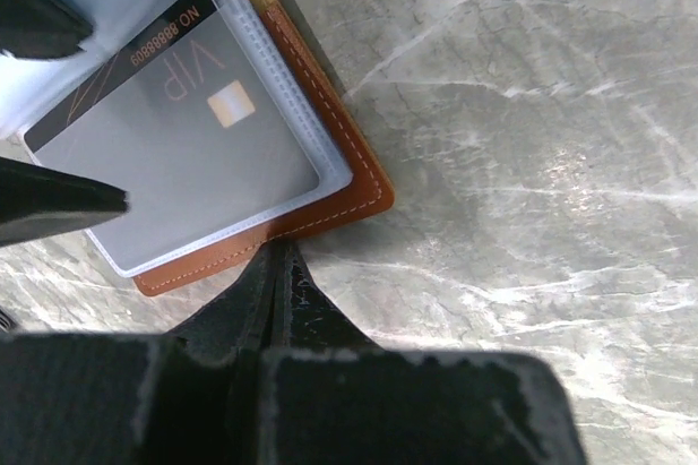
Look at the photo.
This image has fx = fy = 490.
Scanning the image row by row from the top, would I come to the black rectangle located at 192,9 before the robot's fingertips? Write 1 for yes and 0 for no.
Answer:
1
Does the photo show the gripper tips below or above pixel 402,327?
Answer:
above
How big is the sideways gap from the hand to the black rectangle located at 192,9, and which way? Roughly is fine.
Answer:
left: 2 centimetres
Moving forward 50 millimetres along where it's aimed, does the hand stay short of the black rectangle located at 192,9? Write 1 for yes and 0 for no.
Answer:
0
